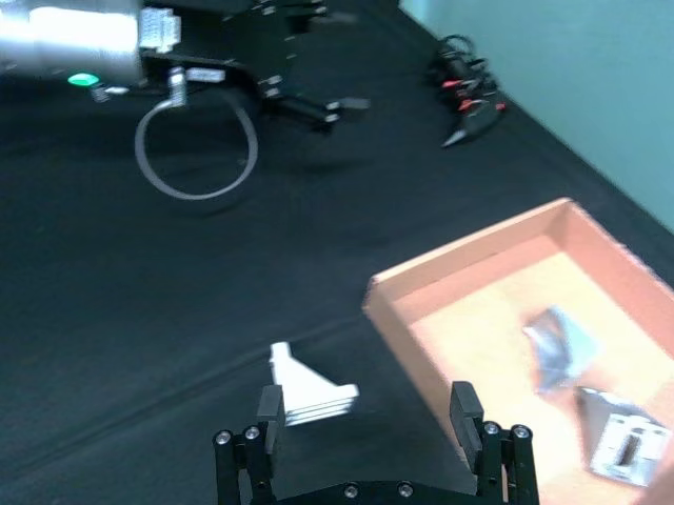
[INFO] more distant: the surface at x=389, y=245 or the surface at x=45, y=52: the surface at x=389, y=245
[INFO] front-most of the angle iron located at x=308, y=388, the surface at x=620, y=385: the angle iron located at x=308, y=388
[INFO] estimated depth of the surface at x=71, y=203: 12.6 inches
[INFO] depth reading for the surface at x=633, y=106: 25.6 inches
